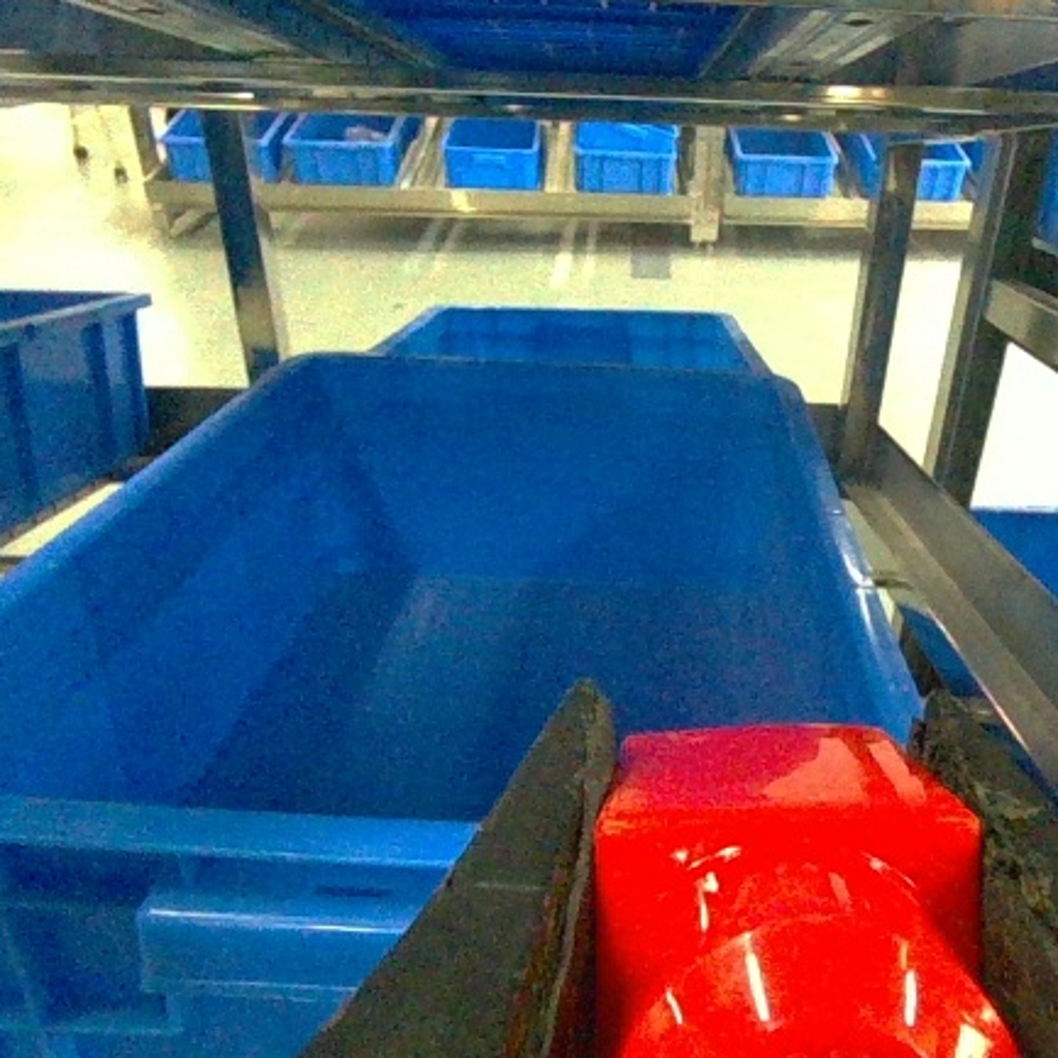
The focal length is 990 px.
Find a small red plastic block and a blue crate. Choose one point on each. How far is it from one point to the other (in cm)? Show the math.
Small red plastic block: pixel (790, 873), depth ~ 7.4 cm
Blue crate: pixel (177, 775), depth ~ 45.9 cm
Offset in the image plane ~ 25.6 cm
Depth offset = 45.9 - 7.4 = 38.5 cm
Total distance = sqrt(offset in the image plane**2 + depth offset**2) = sqrt(25.6**2 + 38.5**2) = 46.2 cm
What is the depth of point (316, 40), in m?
0.44
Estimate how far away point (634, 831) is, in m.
0.08
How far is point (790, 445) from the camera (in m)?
0.55
